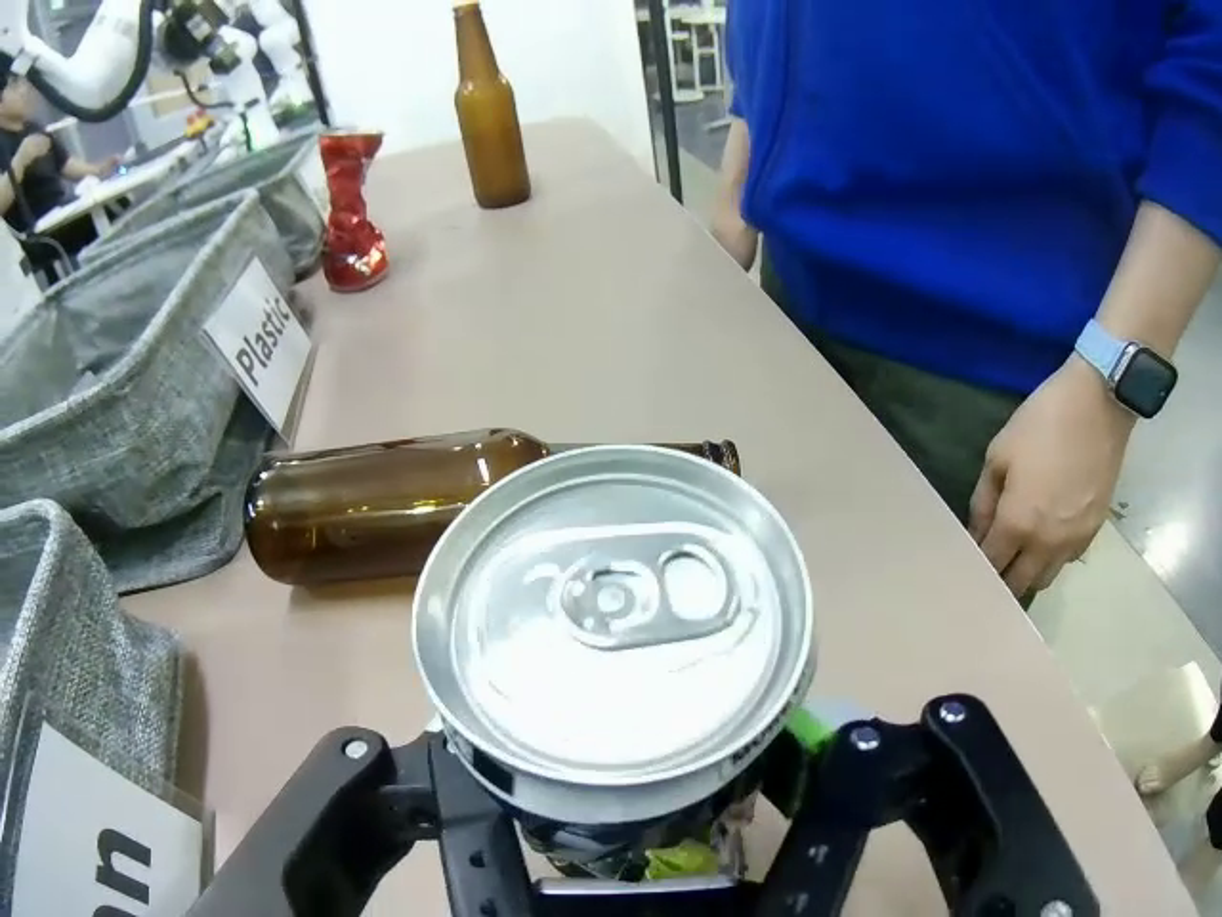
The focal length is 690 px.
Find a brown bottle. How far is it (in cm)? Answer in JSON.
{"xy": [363, 511], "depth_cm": 24.7}
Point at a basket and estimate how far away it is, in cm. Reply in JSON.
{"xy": [128, 428], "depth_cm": 24.0}
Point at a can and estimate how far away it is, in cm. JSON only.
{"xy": [613, 625], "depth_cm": 9.5}
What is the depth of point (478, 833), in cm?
8.6
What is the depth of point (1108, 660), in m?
1.040
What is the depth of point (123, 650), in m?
0.195
